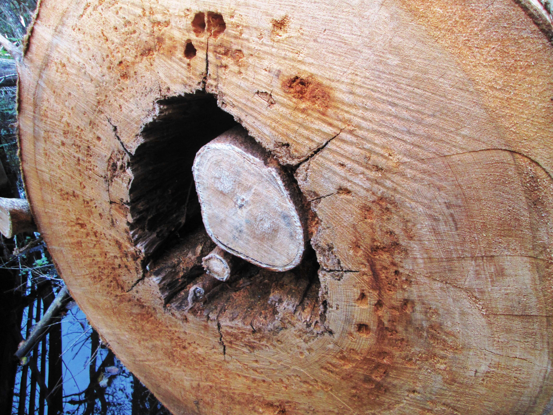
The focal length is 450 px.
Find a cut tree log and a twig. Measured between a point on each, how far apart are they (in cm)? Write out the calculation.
Cut tree log: pixel (249, 202), depth ~ 50.7 cm
Twig: pixel (45, 322), depth ~ 103.4 cm
Difference in the image plane ~ 56.5 cm
Depth difference = 103.4 - 50.7 = 52.7 cm
Distance = sqrt(difference in the image plane**2 + depth difference**2) = sqrt(56.5**2 + 52.7**2) = 77.3 cm
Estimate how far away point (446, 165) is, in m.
0.406
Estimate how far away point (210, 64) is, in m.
0.474
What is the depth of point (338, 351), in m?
0.548
